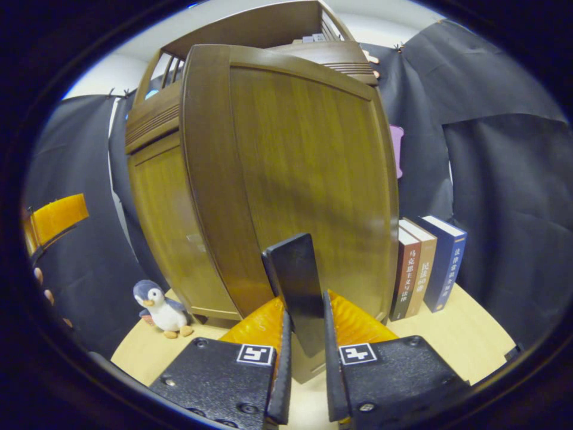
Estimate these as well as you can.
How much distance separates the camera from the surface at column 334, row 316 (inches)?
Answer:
3.8 in
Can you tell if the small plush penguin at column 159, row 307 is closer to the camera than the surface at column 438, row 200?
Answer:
yes
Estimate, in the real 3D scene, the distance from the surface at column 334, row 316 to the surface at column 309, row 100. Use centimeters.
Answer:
20.0 cm
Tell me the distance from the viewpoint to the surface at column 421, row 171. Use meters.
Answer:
0.806 m
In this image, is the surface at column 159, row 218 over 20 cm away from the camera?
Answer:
yes
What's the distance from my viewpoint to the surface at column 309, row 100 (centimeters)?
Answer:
15.1 cm
